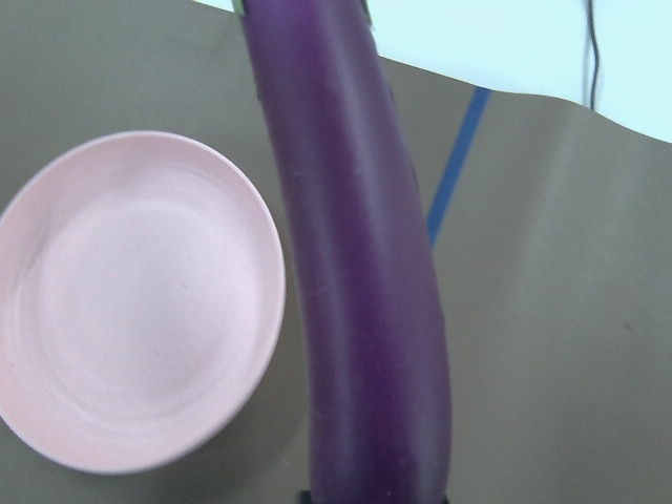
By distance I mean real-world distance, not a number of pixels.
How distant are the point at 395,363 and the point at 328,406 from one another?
14 mm

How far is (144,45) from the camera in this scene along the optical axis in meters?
0.34

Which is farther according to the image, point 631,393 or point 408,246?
point 631,393

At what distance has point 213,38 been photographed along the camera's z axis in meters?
0.33

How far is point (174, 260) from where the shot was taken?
303 millimetres

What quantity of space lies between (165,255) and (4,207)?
13.1 cm

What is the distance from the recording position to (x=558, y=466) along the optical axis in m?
0.25

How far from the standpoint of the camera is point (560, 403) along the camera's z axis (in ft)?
0.85

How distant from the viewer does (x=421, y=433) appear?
9.0cm

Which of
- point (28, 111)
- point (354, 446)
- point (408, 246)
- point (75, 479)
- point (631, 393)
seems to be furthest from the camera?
point (28, 111)

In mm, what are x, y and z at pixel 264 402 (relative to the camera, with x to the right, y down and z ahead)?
(-42, 86, 283)

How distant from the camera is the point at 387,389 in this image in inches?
3.26

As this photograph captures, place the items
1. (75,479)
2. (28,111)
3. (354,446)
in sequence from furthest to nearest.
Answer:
(28,111) → (75,479) → (354,446)

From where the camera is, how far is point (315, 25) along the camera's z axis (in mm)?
83

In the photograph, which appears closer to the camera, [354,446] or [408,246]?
[354,446]

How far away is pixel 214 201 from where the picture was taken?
0.30 metres

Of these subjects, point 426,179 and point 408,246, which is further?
point 426,179

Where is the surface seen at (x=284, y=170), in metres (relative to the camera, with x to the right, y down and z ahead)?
(-0.009, -0.015, 0.086)

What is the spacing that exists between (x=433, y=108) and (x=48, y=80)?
272 millimetres

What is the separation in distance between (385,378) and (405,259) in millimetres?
25

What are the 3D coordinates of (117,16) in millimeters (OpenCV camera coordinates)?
(-156, -170, 347)

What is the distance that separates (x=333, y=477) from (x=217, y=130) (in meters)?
0.27
